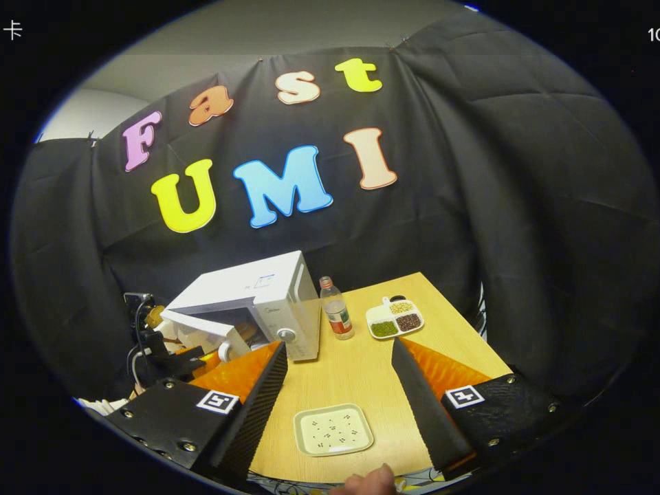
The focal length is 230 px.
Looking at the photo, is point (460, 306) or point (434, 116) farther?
point (460, 306)

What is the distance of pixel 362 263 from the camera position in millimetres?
851

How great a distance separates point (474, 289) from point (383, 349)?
65.3cm

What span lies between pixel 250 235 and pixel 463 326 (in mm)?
797

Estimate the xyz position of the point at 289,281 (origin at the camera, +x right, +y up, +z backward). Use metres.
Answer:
(-0.097, -0.091, -0.507)

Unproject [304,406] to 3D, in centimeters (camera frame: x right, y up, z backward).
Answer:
(-6.2, -40.8, -37.1)

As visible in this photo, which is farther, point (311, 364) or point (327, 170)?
point (327, 170)

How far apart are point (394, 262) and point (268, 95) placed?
94.8cm

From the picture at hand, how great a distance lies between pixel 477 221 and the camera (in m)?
0.659

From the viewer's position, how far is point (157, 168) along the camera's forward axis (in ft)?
2.236

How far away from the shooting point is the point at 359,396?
376 millimetres

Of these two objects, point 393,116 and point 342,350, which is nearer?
point 342,350

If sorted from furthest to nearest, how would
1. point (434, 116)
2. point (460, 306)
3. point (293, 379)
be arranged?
1. point (460, 306)
2. point (434, 116)
3. point (293, 379)

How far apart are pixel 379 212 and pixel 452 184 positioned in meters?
0.338

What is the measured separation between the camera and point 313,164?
0.758 metres

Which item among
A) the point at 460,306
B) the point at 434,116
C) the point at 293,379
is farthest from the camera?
the point at 460,306

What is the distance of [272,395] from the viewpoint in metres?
0.095

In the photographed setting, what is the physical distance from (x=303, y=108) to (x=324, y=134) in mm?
164

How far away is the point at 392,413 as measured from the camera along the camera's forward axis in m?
0.305

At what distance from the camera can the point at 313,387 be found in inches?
16.88

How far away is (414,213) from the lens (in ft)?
2.674

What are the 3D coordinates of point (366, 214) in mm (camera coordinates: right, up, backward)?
(135, 143, -810)

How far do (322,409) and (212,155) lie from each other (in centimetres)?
99.6
